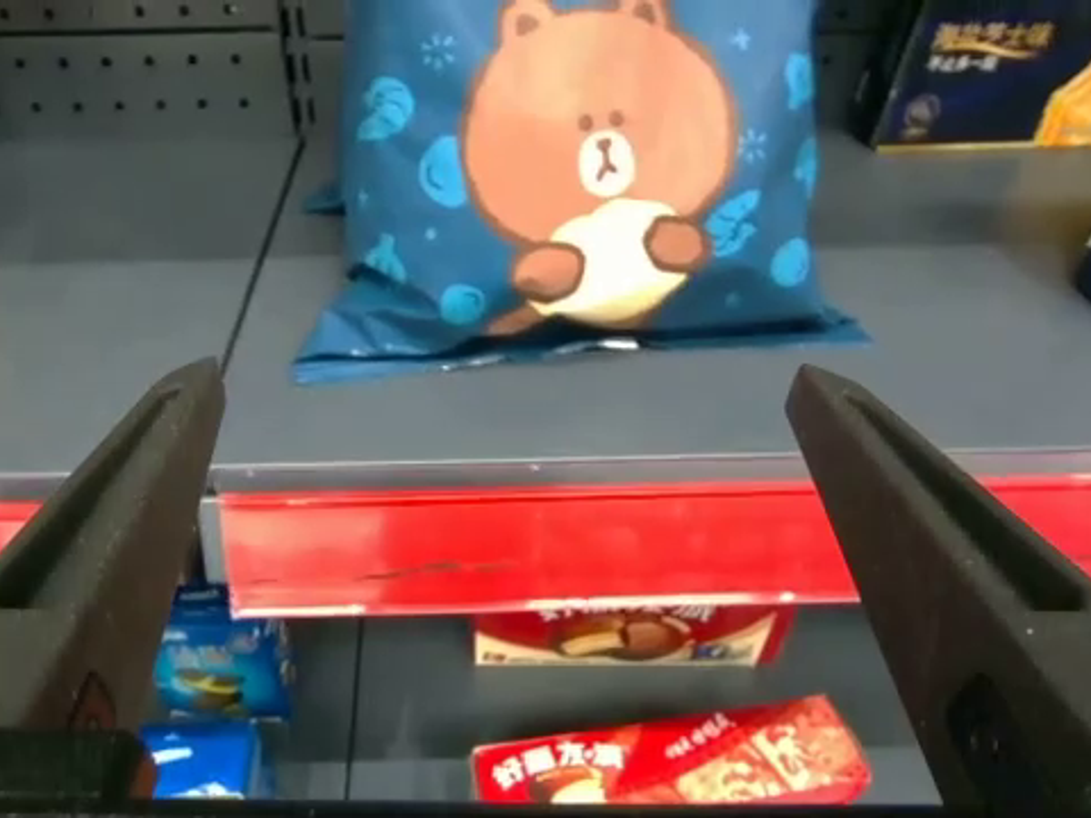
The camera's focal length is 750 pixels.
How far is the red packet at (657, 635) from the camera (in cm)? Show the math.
Physical size ≈ 27.1 cm
Edge pixels: (476, 635), (783, 635)
Size in pixels = 783 - 476 = 307 px
Distance = focal length * physical size / size in pixels = 750 * 27.1 / 307 = 66.2 cm
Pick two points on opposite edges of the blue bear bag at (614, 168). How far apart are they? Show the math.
Physical size ≈ 17.2 cm
Edge pixels: (341, 190), (814, 153)
Size in pixels = sqrt((814 - 341)^2 + (190 - 153)^2) = 474 px
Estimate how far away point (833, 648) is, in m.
0.681
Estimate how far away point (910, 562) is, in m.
0.091
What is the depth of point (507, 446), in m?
0.248
